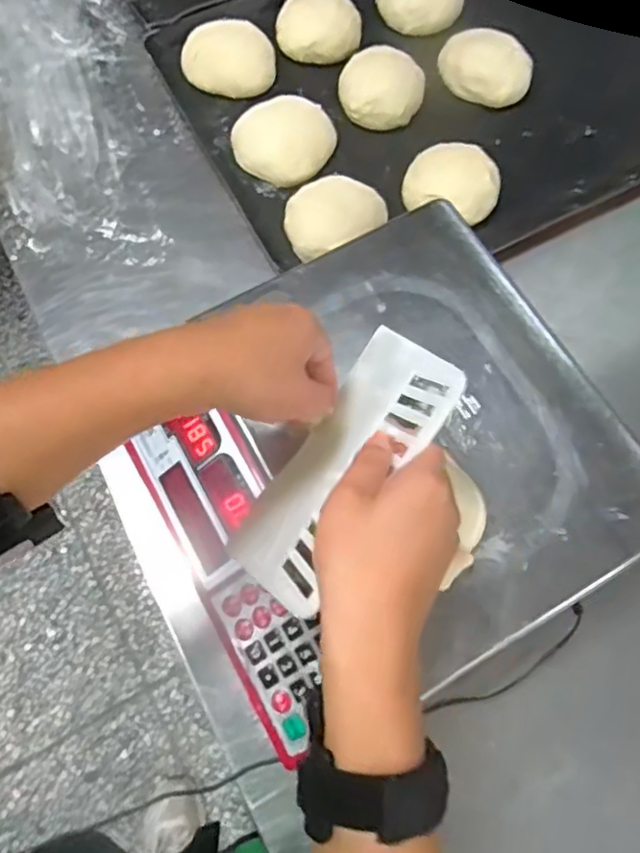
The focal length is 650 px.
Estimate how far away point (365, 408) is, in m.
0.361
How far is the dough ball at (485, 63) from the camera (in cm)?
68.2
